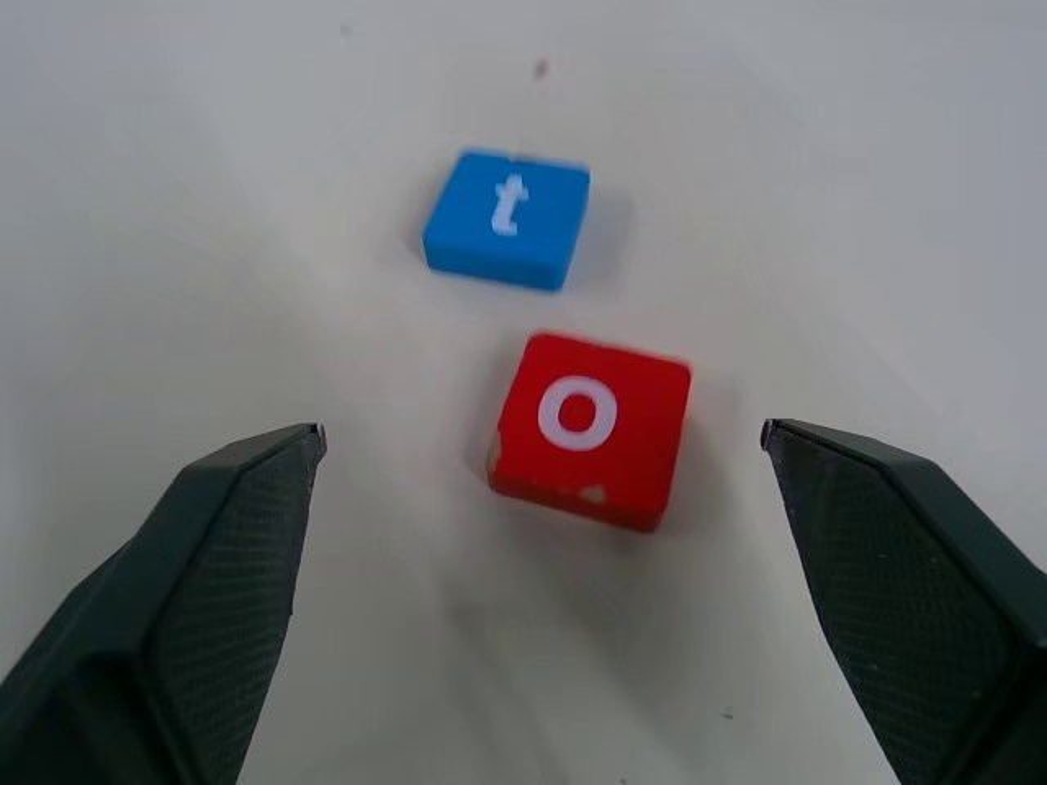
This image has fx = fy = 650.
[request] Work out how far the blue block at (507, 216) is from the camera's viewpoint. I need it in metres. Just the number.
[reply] 0.14
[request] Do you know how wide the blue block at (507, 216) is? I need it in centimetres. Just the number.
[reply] 3
